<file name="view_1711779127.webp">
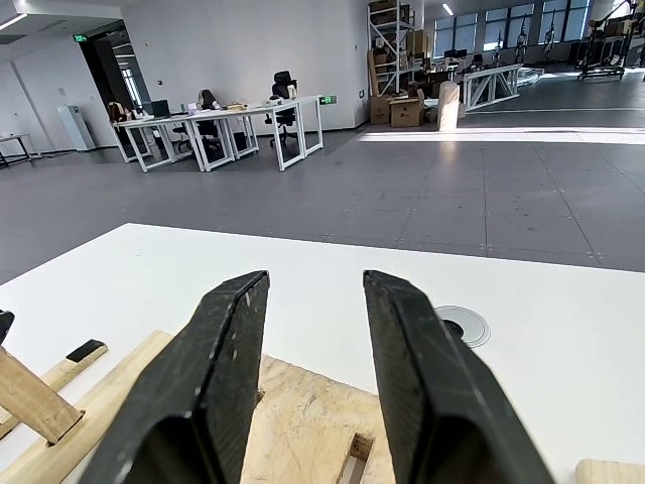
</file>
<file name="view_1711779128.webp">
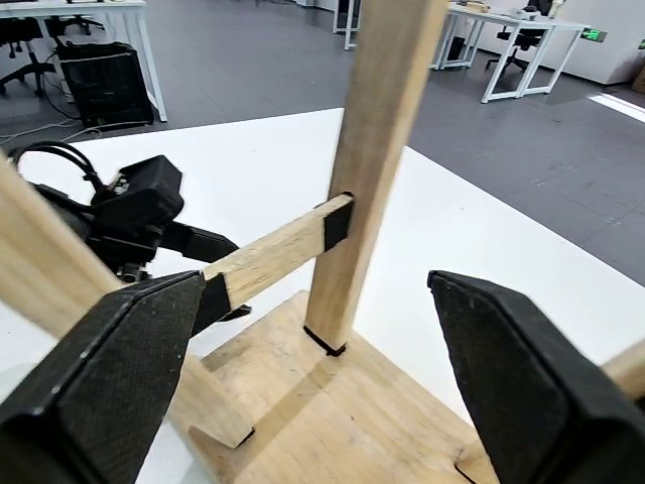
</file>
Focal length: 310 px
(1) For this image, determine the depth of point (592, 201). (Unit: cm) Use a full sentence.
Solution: In camera coordinates, point (592, 201) has a depth of 167 cm.
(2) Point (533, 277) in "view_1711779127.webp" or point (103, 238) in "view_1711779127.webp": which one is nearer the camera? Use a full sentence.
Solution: Point (533, 277) in "view_1711779127.webp" and point (103, 238) in "view_1711779127.webp" differ in depth, and the closer of them is point (533, 277) in "view_1711779127.webp".
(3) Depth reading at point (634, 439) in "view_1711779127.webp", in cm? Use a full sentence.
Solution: The distance from the camera to point (634, 439) in "view_1711779127.webp" comes out to 19 cm.
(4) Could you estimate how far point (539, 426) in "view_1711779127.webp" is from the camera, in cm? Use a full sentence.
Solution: Point (539, 426) in "view_1711779127.webp" appears at a camera distance of 21 cm.
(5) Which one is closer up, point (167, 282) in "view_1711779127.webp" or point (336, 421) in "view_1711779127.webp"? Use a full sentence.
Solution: Comparing how far point (167, 282) in "view_1711779127.webp" and point (336, 421) in "view_1711779127.webp" are from the camera, the nearer is point (336, 421) in "view_1711779127.webp".
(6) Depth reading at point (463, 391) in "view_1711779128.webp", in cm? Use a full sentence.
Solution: Point (463, 391) in "view_1711779128.webp" lies at roughly 8 cm from the camera.
